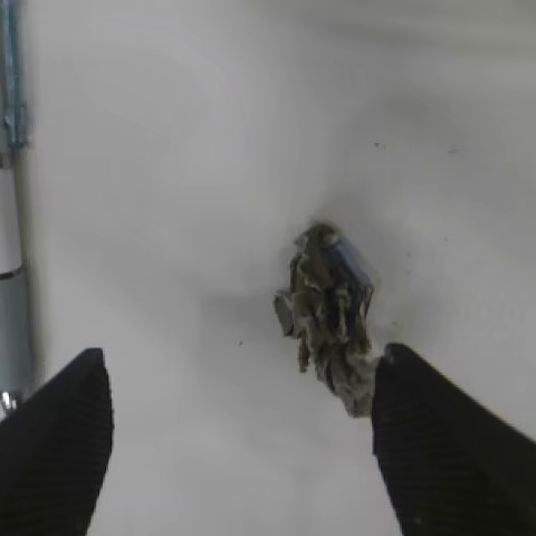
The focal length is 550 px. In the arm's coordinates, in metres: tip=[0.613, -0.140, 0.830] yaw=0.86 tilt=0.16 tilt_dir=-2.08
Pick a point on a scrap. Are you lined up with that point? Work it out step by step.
Scrap: at (329, 313)
Spot straight below the gripper: (258, 275)
Error right in the image ≈ 0.021 m
Error up in the image ≈ -0.001 m
Image right, in the arm's axes = (cos(yaw), sin(yaw)) = (cos(0.86), sin(0.86)) = (0.652, 0.758)
Image up, in the arm's axes = (-sin(yaw), cos(yaw)) = (-0.758, 0.652)
Move = error right × image right + error up × image up = 0.021 × (0.652, 0.758) + (-0.001) × (-0.758, 0.652) = (0.014, 0.015) m
New position = tip + move = (0.613, -0.140) + (0.014, 0.015) = (0.627, -0.125) m
Length of the move = √(0.014² + 0.015²) = 0.021 m
Lined up (within 0.02 m)? 0.021 ≥ 0.02, so no
